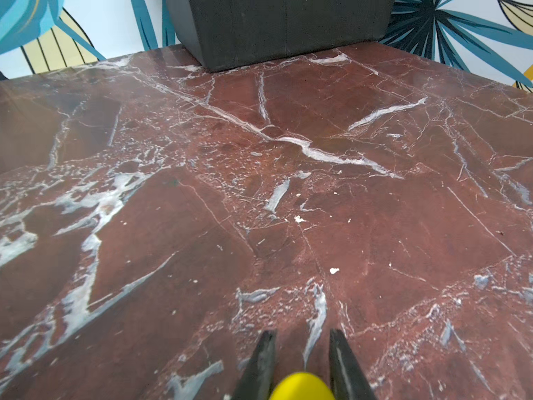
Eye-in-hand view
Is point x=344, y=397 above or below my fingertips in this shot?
below

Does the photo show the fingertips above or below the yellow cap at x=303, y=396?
above

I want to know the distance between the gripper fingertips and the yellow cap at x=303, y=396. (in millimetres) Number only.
18

